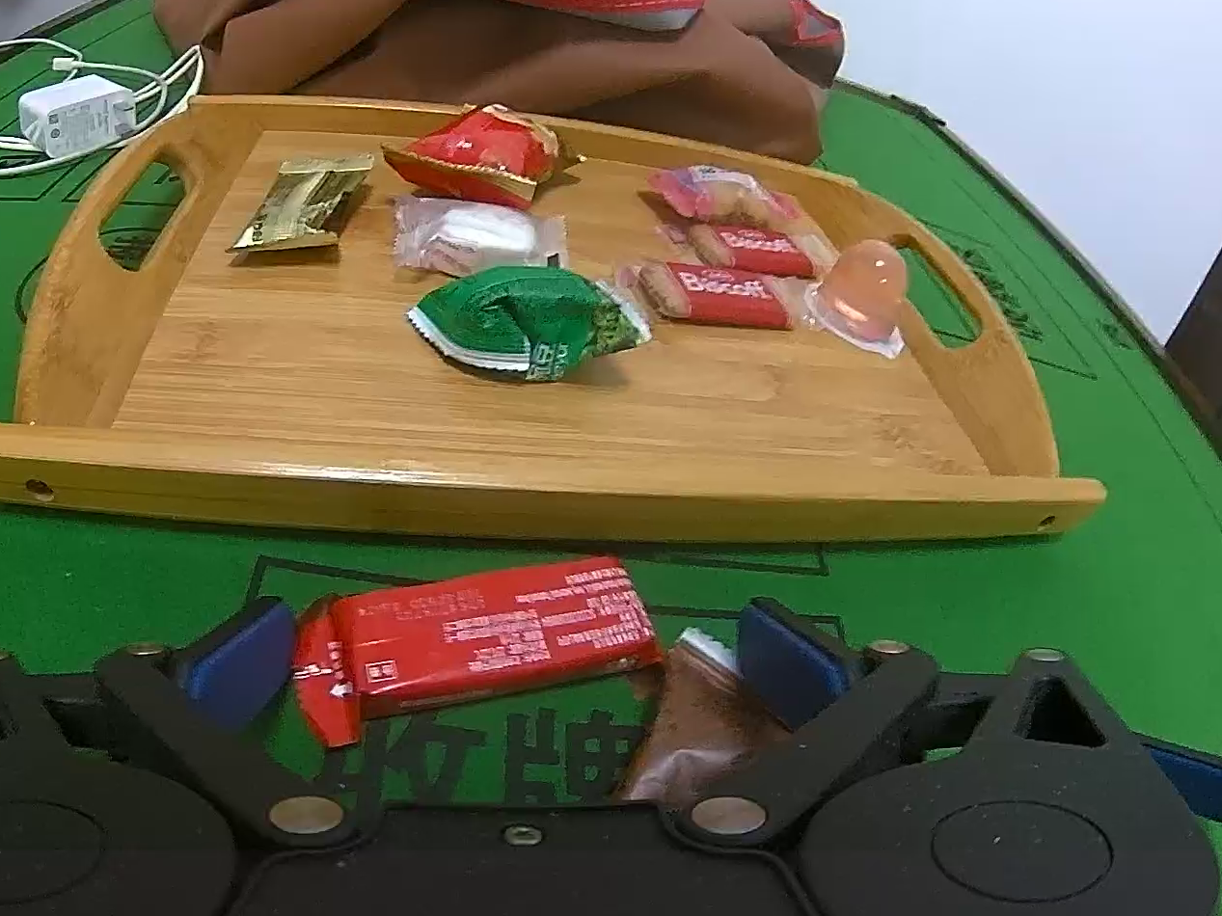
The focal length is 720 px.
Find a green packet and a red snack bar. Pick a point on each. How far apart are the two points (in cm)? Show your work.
Green packet: at (526, 316), depth ≈ 20.4 cm
Red snack bar: at (486, 634), depth ≈ 15.1 cm
Gap across the image ≈ 7.7 cm
Depth gap = 20.4 - 15.1 = 5.3 cm
Total distance = √(gap across the image² + depth gap²) = √(7.7² + 5.3²) = 9.3 cm
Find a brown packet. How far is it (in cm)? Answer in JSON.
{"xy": [694, 732], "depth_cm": 13.4}
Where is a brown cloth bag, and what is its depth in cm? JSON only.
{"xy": [507, 8], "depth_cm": 31.9}
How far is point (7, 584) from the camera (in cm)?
14.6
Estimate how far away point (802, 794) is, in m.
0.06
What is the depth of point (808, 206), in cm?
36.8
